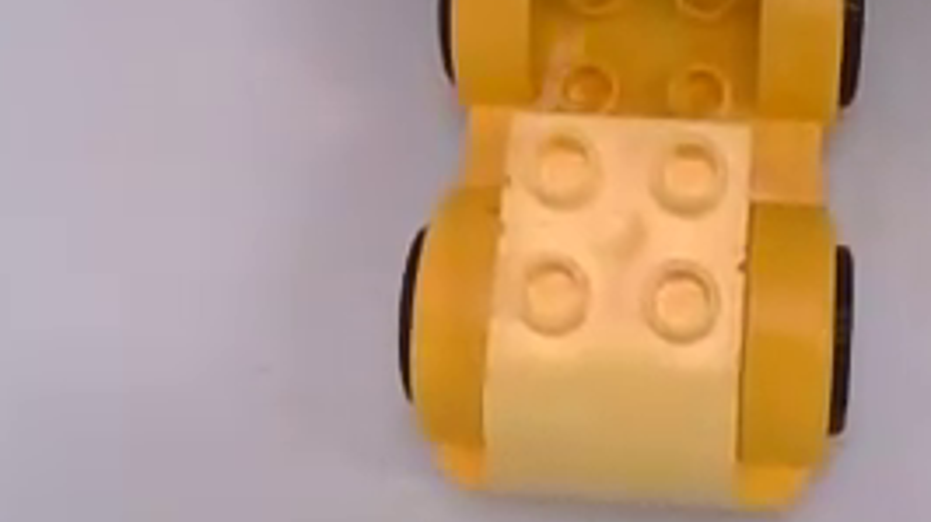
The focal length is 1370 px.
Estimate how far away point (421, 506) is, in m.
0.201
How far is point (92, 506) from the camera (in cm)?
20.4
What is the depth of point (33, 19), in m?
0.228
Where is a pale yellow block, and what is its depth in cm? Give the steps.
Pixel: (614, 317)
Edges: (606, 495), (628, 120)
Span in the image = sqrt((628 - 606)^2 + (495 - 120)^2) = 376 px
Real span ≈ 4.8 cm
Distance = focal length * real span / span in the image = 1370 * 4.8 / 376 = 17.5 cm
